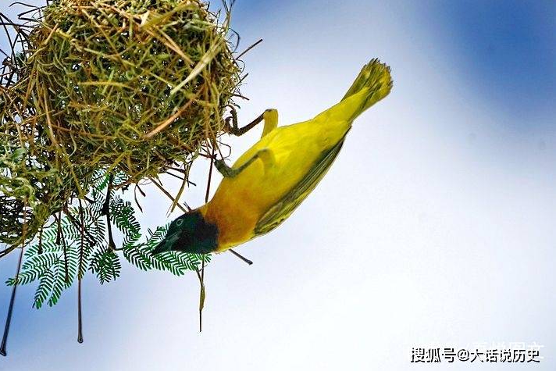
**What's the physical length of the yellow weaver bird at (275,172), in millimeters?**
133 millimeters

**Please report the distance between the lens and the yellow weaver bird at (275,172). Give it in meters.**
0.479 meters

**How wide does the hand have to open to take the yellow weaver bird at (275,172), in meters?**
0.049 meters

